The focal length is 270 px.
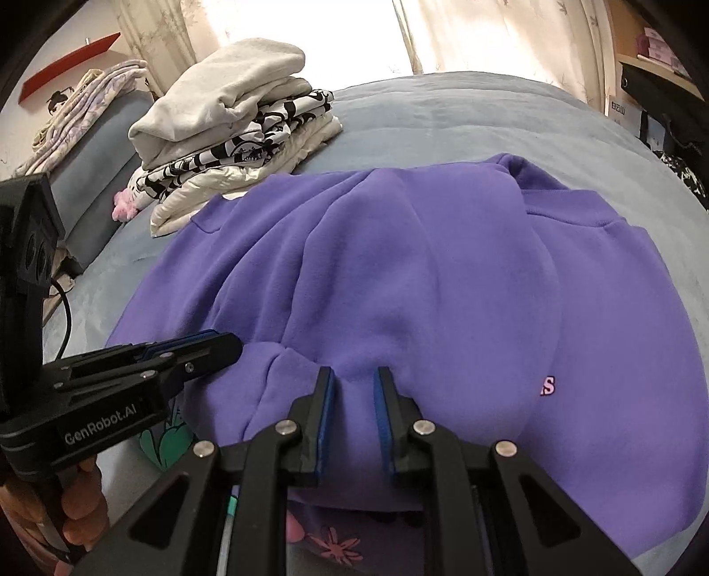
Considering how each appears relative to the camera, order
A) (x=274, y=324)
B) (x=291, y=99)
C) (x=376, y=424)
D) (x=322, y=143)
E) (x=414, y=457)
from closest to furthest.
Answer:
(x=414, y=457), (x=376, y=424), (x=274, y=324), (x=291, y=99), (x=322, y=143)

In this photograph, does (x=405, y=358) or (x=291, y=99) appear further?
(x=291, y=99)

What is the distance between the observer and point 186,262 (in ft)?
0.811

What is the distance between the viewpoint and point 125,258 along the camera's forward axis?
1.347 feet

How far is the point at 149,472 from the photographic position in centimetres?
11.9

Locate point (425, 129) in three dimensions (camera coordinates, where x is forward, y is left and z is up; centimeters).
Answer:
(37.0, -11.7, 28.9)

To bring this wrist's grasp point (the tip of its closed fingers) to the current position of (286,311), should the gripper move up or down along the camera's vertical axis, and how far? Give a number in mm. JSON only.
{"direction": "up", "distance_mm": 33}

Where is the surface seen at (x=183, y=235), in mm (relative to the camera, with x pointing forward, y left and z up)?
(267, 201, 81)

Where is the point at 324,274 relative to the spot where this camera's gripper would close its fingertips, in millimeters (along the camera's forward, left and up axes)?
(13, 17, 53)

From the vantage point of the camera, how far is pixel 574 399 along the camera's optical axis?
9.1cm

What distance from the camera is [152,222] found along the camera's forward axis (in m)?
0.385

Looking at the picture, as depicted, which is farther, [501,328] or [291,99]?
[291,99]

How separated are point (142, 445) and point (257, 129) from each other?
0.353m

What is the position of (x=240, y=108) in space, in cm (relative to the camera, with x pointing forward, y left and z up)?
(25.2, 14.3, 24.5)

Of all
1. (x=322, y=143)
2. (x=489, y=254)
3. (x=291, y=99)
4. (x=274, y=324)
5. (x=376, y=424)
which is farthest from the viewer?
(x=322, y=143)

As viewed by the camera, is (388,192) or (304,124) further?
(304,124)

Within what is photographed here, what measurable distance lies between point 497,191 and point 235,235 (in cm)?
19.4

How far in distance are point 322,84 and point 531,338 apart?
133.7 centimetres

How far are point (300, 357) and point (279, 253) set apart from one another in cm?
6.9

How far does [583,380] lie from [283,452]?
136 mm

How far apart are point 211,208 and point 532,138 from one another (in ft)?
1.546

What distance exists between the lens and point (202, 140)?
281 mm

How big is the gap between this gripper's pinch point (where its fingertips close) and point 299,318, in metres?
0.043

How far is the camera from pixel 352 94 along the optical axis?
2.298 feet

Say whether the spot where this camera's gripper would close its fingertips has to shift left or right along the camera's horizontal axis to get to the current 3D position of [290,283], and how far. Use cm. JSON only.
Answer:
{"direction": "left", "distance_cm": 3.7}

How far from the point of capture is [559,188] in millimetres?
176

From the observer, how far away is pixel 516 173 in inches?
7.01
